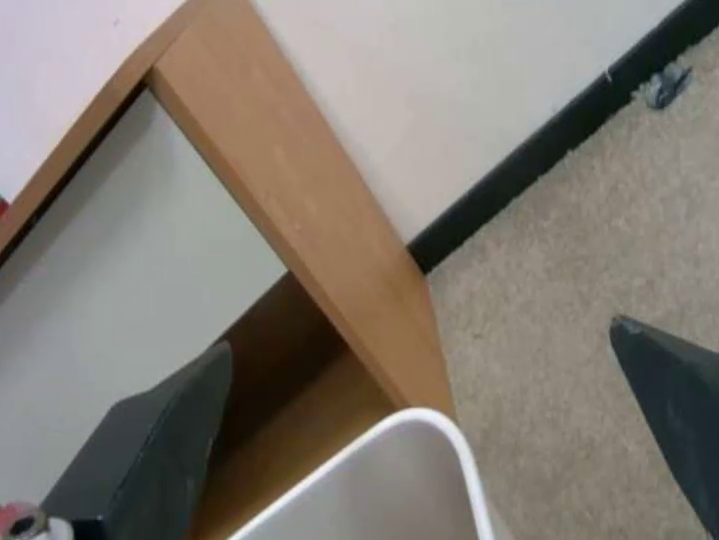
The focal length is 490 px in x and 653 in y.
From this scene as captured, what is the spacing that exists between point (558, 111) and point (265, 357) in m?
0.560

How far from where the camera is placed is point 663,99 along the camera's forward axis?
25.80 inches

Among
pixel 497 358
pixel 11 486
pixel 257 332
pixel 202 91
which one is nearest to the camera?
pixel 202 91

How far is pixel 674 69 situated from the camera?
67.2cm

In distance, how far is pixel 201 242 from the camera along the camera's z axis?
1.330ft

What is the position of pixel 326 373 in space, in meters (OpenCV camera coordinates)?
(-0.048, 0.116, 0.734)

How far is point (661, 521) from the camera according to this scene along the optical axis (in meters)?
0.394

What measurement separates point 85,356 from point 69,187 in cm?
12.6

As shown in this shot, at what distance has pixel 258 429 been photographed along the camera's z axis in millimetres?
767

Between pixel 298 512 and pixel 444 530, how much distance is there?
3.34 inches

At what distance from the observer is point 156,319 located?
43.0 cm

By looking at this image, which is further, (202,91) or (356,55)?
(356,55)

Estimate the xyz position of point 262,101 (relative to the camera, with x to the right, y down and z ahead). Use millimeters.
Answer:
(-99, -130, 513)

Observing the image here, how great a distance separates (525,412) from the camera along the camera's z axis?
0.540 meters

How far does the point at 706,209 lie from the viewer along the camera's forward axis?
1.720ft

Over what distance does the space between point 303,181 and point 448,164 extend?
300mm

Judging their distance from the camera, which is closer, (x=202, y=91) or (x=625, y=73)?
(x=202, y=91)

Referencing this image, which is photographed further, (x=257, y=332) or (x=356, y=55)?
(x=257, y=332)

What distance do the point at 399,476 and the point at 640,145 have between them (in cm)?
55.8

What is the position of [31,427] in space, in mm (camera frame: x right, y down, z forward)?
(-310, 112, 469)

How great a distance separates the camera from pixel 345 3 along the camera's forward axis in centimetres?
64.4

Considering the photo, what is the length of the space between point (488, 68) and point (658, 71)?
250mm

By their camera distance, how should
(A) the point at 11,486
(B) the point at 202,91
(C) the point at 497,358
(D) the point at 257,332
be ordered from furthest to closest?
(D) the point at 257,332
(C) the point at 497,358
(A) the point at 11,486
(B) the point at 202,91
